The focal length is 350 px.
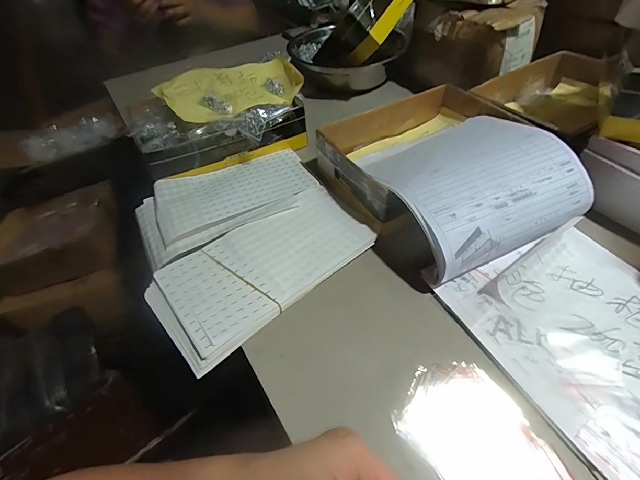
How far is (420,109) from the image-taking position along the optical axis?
1.884 feet

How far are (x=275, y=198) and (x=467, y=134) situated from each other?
10.94 inches

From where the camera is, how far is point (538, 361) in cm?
32.6

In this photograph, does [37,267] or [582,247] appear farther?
[37,267]

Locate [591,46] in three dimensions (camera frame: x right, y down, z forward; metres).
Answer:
(0.477, -0.340, 0.610)

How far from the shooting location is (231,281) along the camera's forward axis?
39.4 cm

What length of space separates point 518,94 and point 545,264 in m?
0.385

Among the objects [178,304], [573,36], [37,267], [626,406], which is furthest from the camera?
[37,267]

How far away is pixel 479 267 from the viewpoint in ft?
1.313

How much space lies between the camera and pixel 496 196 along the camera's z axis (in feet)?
1.231

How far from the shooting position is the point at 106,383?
64.7cm

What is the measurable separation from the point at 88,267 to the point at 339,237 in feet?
2.906

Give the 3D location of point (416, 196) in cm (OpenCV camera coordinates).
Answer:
(10.5, -4.7, 37.7)

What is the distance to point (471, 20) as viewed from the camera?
0.575 metres

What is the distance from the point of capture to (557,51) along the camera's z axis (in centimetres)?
63.1

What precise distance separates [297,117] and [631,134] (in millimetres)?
432

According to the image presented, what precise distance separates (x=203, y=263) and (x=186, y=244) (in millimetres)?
49

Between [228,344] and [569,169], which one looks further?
[569,169]

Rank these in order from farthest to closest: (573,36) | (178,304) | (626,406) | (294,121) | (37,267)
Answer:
(37,267) → (573,36) → (294,121) → (178,304) → (626,406)

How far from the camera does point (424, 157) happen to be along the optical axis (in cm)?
44.6

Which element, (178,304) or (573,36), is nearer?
(178,304)

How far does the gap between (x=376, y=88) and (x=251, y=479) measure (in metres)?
0.720

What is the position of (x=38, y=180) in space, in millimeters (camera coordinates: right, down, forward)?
(-893, -190, 1104)
